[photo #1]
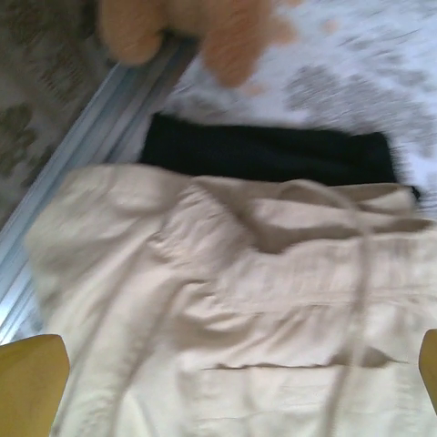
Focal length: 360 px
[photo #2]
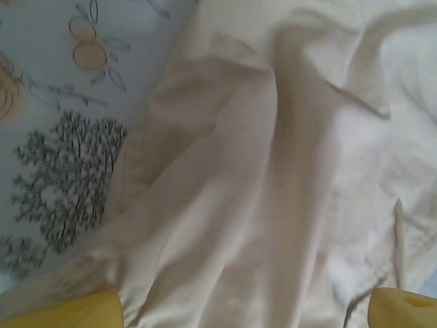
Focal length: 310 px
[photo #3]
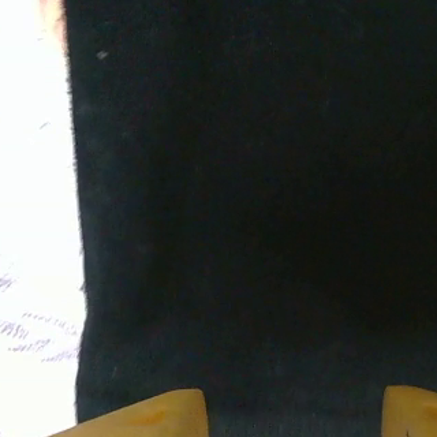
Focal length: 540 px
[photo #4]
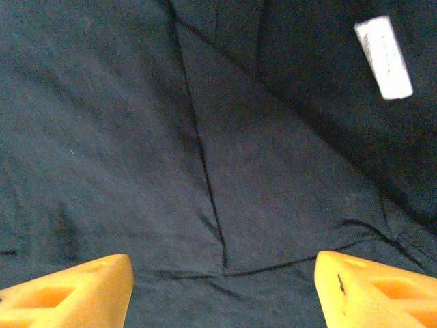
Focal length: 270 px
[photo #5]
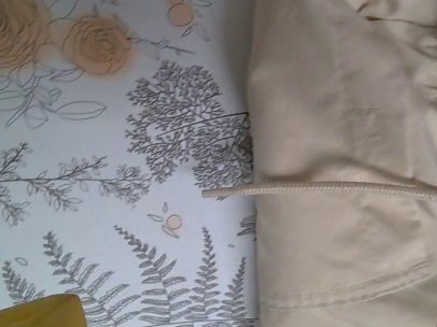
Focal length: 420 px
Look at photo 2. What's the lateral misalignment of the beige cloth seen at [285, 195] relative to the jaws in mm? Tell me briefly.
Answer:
For the beige cloth seen at [285, 195]: 21 mm right.
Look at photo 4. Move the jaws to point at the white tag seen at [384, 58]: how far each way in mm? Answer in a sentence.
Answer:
Shift 67 mm right and 65 mm up.
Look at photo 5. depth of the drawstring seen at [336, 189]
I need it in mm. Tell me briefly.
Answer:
184 mm, roughly.
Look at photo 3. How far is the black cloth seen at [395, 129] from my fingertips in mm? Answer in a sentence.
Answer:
The gap is 56 mm.
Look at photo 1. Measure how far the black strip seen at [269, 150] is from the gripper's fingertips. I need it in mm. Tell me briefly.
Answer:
About 219 mm from the black strip seen at [269, 150].
